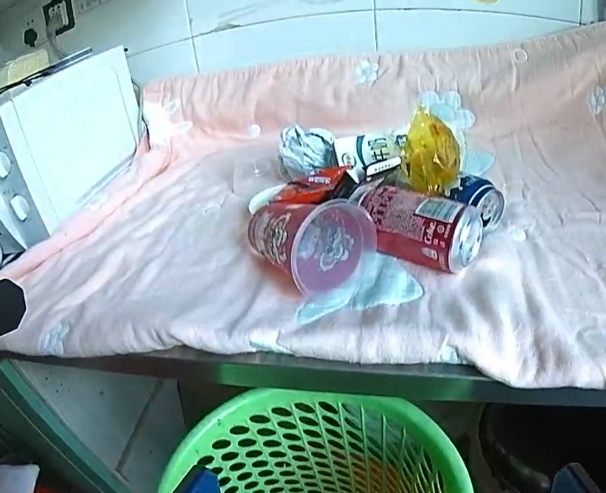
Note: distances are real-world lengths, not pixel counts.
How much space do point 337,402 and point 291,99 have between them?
51.4 cm

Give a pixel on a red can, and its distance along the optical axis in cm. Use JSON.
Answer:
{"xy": [427, 220], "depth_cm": 37.6}

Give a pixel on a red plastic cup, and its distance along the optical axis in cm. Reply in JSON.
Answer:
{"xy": [306, 245], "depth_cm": 36.6}

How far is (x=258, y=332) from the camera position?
348 millimetres

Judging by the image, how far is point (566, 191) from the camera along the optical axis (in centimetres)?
50.6

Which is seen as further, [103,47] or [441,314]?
[103,47]

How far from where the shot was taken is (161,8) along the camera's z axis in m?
0.716

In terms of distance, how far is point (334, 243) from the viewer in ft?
1.264

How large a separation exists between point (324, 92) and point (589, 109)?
0.412 metres

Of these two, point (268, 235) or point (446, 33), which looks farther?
point (446, 33)

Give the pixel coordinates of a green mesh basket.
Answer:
(442, 471)

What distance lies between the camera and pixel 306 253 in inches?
14.60

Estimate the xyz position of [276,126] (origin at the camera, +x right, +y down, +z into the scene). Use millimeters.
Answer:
(-51, -212, 759)

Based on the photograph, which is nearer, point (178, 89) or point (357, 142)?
point (357, 142)

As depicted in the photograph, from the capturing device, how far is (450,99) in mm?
646

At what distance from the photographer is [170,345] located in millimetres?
374

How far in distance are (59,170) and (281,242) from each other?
0.433 meters

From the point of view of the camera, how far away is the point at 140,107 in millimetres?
771

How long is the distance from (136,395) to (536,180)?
0.779m

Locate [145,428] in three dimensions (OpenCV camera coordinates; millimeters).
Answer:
(-324, 336, 777)
